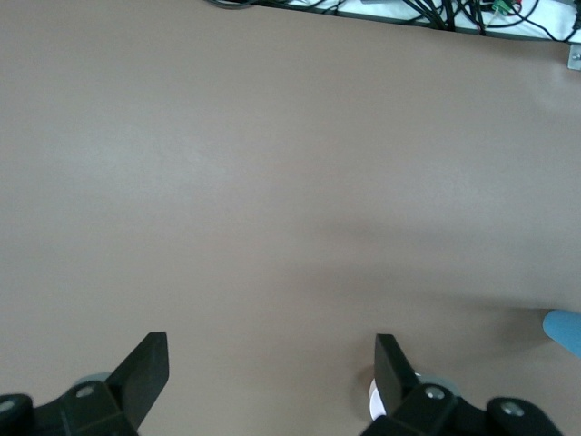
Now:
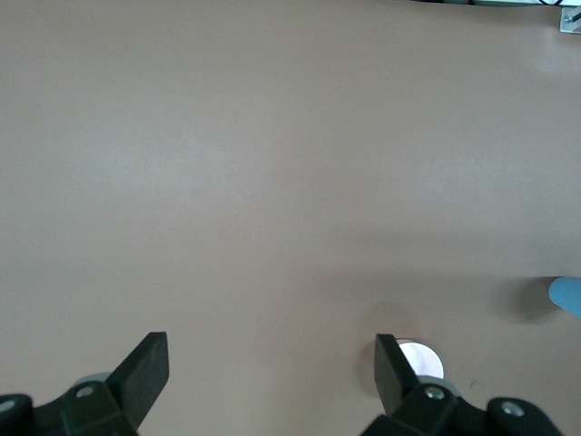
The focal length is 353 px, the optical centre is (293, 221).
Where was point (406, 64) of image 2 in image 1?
[415, 90]
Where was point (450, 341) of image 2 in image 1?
[444, 368]
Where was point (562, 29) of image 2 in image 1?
[570, 66]
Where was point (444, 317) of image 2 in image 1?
[439, 344]
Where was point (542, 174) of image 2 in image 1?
[542, 207]
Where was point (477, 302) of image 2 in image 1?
[472, 330]
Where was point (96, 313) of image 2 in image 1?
[87, 327]
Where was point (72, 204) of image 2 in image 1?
[67, 215]
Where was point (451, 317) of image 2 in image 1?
[446, 344]
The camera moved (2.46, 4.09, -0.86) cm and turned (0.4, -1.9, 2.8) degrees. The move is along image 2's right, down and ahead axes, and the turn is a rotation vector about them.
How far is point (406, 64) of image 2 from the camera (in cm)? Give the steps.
Match in image 1: (415, 90)
Lens distortion: small
Without the rotation = (415, 90) rotated by (-0.4, 1.9, -2.8) degrees = (421, 85)
Shift in y = 85 − 64 = 21 px
Pixels from centre = 85 − 221 = -136 px
Depth = (focal length × move down − pixels from centre × move ahead) ÷ shift = (353 × 4.09 − (-136) × (-0.86)) ÷ 21 = (1443.77 − 116.96) ÷ 21 = 1326.81 ÷ 21 = 63.2 cm
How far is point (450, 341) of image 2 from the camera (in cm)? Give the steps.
Match in image 1: (444, 368)
Lens distortion: small
Without the rotation = (444, 368) rotated by (-0.4, 1.9, -2.8) degrees = (466, 365)
Shift in y = 365 − 341 = 24 px
Pixels from centre = 365 − 221 = 144 px
Depth = (focal length × move down − pixels from centre × move ahead) ÷ shift = (353 × 4.09 − 144 × (-0.86)) ÷ 24 = (1443.77 − (-123.84)) ÷ 24 = 1567.61 ÷ 24 = 65.3 cm
